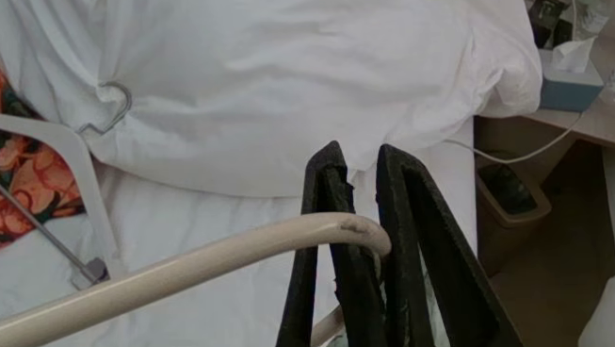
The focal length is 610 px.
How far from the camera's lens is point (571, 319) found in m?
1.640

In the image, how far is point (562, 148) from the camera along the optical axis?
148.7 cm

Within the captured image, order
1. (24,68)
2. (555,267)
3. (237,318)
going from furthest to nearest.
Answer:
(555,267), (24,68), (237,318)

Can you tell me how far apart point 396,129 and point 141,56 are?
15.74 inches

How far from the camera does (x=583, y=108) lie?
1417mm

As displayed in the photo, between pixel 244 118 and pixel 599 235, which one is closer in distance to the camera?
pixel 244 118

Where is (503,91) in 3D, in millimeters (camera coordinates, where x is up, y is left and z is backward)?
(146, -349, -1082)

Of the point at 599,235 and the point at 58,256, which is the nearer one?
the point at 58,256

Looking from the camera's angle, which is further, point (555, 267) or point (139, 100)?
point (555, 267)

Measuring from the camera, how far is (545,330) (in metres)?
1.603

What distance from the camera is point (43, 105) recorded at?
94.0cm

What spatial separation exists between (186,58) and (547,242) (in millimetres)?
1371

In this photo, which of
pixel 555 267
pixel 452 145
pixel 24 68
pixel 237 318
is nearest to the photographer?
pixel 237 318

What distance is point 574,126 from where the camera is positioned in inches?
55.42

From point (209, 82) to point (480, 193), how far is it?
93.8 centimetres

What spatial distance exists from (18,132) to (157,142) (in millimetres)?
211

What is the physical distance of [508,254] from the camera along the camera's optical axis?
5.392 feet

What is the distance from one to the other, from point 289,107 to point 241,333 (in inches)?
12.74

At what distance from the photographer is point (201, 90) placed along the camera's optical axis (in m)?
0.868

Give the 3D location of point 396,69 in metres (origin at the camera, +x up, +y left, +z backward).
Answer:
(0.160, -0.135, -0.934)

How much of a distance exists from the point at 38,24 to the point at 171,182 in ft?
1.007

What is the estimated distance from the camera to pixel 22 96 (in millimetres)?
960

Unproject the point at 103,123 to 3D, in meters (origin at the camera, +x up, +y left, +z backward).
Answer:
(0.075, 0.304, -0.913)
